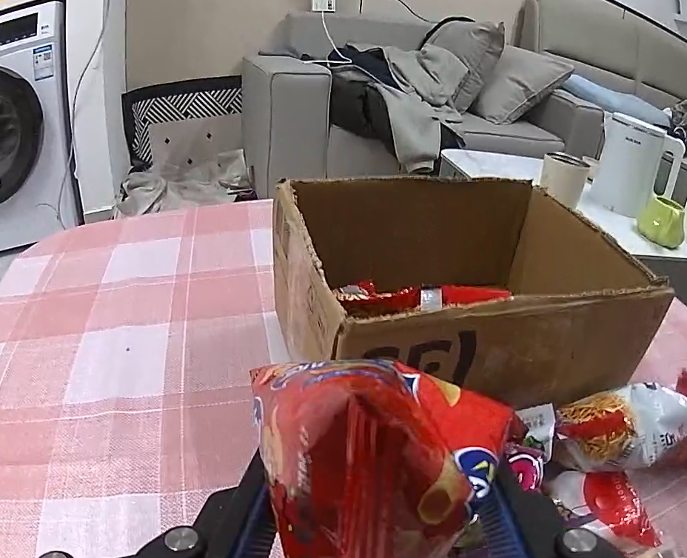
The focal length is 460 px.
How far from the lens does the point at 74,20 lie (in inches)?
52.60

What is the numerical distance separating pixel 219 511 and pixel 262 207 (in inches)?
21.67

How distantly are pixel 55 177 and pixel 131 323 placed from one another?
5.383 feet

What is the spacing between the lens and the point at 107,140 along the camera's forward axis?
1.623 metres

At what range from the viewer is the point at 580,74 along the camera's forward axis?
2331mm

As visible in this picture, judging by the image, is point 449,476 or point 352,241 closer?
point 449,476

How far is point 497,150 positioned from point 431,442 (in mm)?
1855

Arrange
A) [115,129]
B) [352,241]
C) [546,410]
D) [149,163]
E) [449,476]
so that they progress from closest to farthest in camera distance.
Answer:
1. [449,476]
2. [546,410]
3. [352,241]
4. [115,129]
5. [149,163]

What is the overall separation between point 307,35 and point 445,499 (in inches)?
91.11

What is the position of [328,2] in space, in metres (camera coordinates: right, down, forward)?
(-0.105, -1.417, 2.015)

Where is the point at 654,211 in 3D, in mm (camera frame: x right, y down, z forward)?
(737, -187, 905)

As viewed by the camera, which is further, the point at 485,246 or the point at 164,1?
the point at 164,1

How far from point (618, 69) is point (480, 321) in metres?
3.180

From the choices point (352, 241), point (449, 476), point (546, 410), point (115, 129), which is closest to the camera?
point (449, 476)

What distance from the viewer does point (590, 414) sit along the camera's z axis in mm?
218

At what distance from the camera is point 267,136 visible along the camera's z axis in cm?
159.5

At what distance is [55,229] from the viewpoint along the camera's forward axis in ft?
5.507

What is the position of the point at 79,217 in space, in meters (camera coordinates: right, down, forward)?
(-1.133, -0.291, 1.712)

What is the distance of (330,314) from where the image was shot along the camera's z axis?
0.685ft

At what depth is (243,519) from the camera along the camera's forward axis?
0.264ft

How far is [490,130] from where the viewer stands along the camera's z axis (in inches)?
68.91

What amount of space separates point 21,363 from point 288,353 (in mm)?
242

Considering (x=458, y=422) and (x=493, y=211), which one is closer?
(x=458, y=422)
